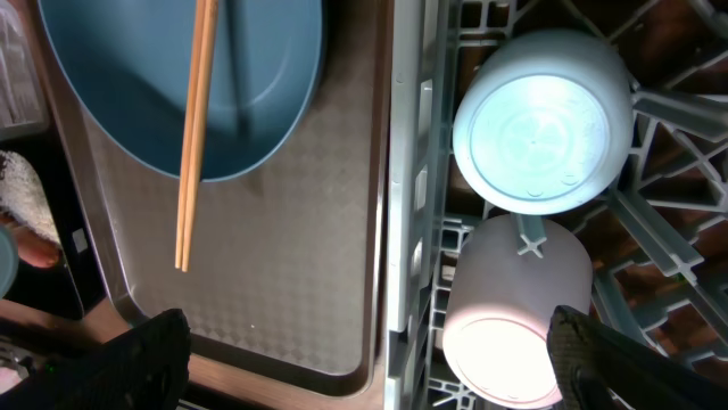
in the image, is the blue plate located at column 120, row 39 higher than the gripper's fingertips Yes.
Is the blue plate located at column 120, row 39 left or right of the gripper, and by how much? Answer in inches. It comes to 7.1 inches to the left.
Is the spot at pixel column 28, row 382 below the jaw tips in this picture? Yes.
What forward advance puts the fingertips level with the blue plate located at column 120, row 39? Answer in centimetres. 22.4 centimetres ahead.
